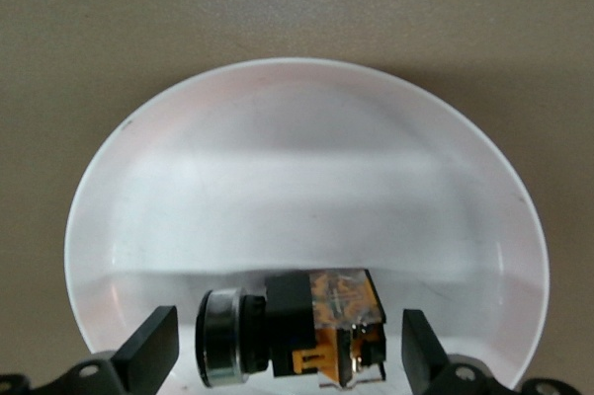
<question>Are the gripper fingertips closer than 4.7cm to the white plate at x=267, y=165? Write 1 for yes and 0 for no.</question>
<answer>0</answer>
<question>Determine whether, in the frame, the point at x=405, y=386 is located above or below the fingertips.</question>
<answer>below</answer>
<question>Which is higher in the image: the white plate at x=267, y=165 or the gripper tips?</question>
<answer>the white plate at x=267, y=165</answer>
